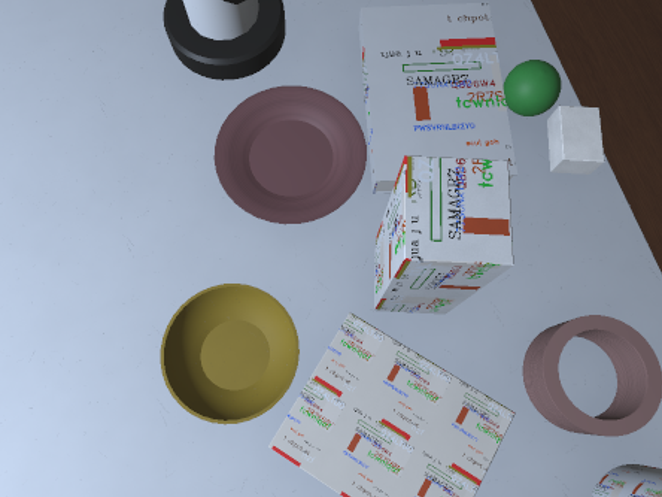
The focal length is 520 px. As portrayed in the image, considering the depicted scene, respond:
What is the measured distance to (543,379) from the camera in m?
0.452

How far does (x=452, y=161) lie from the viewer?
351 mm

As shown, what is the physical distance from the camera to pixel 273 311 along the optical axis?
19.12 inches

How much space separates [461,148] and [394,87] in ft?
0.311

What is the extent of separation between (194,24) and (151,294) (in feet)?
0.931

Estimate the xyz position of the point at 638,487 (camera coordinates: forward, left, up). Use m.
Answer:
(0.413, -0.241, -0.186)

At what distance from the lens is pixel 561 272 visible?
0.526 meters

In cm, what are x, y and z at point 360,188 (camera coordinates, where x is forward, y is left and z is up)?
(54.7, -3.0, 6.2)

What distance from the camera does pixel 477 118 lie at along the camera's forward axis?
538 millimetres

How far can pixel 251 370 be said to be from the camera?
19.21 inches

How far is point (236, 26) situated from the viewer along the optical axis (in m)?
0.541

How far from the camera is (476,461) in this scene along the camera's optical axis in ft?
1.352

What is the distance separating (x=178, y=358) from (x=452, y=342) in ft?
0.845

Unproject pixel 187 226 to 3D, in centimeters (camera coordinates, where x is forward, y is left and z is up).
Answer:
(53.1, 14.6, 2.3)

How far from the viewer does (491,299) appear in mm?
517
